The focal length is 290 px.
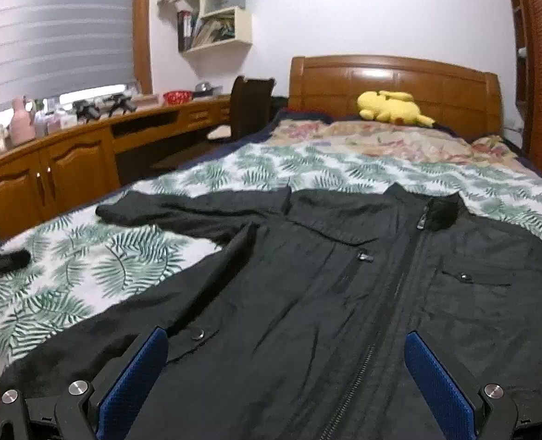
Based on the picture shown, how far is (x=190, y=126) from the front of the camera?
5.503 ft

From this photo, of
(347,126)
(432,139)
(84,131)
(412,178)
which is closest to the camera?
(412,178)

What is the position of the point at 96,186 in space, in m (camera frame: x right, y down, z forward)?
(-0.799, -0.171, 1.124)

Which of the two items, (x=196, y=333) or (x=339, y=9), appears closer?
(x=196, y=333)

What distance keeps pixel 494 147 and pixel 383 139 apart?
25.77 inches

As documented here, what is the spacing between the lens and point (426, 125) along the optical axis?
140.9 centimetres

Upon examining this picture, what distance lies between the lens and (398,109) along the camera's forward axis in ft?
4.742

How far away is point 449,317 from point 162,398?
282 mm

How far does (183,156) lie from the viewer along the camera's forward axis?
1.547 metres

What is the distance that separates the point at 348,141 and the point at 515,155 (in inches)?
36.08

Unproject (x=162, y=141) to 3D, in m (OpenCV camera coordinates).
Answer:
(-0.637, -0.471, 1.556)

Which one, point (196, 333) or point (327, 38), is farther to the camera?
point (327, 38)

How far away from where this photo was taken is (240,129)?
4.629 ft

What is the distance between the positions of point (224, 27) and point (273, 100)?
2.375 feet

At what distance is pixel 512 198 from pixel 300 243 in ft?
1.900

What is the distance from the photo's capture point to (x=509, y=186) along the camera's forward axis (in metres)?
0.603

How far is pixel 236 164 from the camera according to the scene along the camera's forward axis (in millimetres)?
893

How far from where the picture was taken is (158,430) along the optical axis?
14.3 cm

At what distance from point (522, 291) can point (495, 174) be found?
68.3 cm

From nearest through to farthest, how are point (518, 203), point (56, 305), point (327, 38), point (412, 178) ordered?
point (56, 305)
point (518, 203)
point (412, 178)
point (327, 38)

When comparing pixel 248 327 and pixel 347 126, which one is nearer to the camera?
pixel 248 327

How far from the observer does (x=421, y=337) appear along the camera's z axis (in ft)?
0.299

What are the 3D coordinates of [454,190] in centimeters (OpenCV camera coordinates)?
(45.2, -8.4, 60.1)
